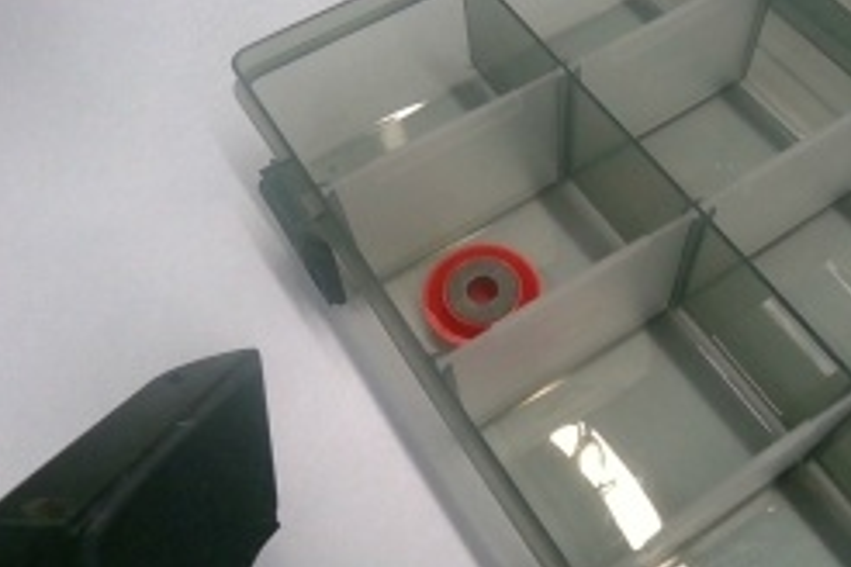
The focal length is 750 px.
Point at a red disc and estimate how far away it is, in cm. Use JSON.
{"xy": [486, 281], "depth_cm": 18.7}
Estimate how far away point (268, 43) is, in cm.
17.7
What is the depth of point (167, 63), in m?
0.23
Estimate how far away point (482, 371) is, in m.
0.15
